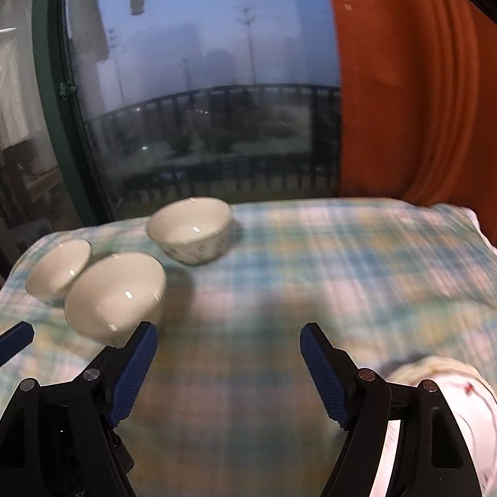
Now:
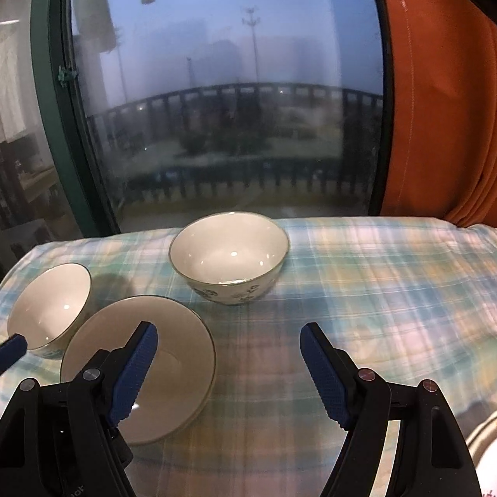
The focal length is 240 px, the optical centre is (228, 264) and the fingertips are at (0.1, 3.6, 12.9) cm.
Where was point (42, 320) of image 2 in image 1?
[50, 286]
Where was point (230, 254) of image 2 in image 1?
[193, 229]
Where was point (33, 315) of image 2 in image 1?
[44, 282]
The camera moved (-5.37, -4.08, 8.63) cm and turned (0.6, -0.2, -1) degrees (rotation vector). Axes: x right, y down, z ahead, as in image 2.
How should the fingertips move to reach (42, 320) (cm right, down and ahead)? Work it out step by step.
Same point in image 1: (50, 286)
Lens distortion: too large to triangulate
Estimated depth ≈ 23.0 cm
Right of the camera ≈ -23.6 cm
Down from the camera ≈ 7.2 cm
Offset = (right, down, depth) − fingertips = (-23.6, 7.2, 23.0) − (0.1, 3.6, 12.9) = (-23.7, 3.6, 10.1) cm
Between the fingers? no
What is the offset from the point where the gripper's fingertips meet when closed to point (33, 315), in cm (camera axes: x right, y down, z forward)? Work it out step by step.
Same point in image 1: (44, 282)
Lens distortion: too large to triangulate
Estimated depth ≈ 22.2 cm
Right of the camera ≈ -24.4 cm
Down from the camera ≈ 6.4 cm
Offset = (right, down, depth) − fingertips = (-24.4, 6.4, 22.2) − (0.1, 3.6, 12.9) = (-24.5, 2.8, 9.3) cm
Between the fingers? no
